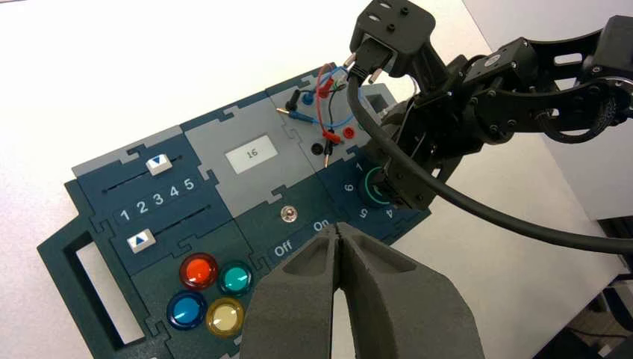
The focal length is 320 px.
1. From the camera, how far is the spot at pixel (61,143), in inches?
13.5 inches.
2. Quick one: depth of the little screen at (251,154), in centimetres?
33.8 centimetres.
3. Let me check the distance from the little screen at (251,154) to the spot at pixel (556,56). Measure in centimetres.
26.3 centimetres.
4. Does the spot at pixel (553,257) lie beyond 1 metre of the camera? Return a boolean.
False
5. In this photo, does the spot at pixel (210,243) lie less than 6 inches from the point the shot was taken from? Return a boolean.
False
